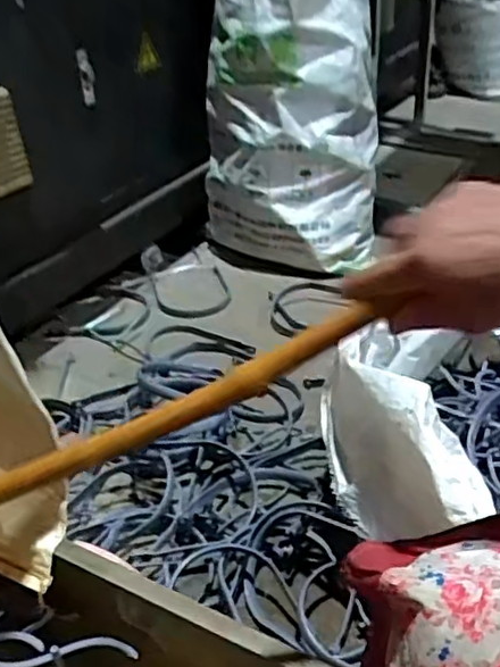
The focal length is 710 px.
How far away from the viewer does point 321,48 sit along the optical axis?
1.584 m

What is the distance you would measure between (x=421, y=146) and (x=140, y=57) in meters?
1.056

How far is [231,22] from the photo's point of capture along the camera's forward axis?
1632 mm

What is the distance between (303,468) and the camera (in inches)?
45.51

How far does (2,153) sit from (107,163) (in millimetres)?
313

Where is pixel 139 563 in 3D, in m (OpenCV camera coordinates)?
(-0.157, 0.323, 0.975)

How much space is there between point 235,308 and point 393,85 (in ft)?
4.491

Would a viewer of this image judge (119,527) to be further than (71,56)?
No

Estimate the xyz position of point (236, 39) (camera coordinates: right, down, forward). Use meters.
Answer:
(-0.017, -0.577, 1.618)

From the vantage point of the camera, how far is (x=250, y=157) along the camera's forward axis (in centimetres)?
166.6

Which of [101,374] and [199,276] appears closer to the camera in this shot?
[101,374]

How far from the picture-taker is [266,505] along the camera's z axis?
44.09 inches

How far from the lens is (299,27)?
5.054ft

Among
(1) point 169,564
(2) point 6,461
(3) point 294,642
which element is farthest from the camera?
(1) point 169,564

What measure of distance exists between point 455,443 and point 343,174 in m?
0.971

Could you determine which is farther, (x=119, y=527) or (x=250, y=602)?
(x=119, y=527)

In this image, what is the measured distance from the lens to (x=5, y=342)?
62.6cm

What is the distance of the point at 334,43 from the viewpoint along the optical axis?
1595 mm

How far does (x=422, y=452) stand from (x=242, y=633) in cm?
26.6

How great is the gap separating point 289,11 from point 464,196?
4.060 feet

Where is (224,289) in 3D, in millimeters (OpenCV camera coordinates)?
(-56, -93, 1776)

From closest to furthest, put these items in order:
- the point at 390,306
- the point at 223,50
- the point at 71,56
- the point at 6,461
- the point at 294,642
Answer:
the point at 390,306, the point at 6,461, the point at 294,642, the point at 71,56, the point at 223,50

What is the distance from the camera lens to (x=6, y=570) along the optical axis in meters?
0.743
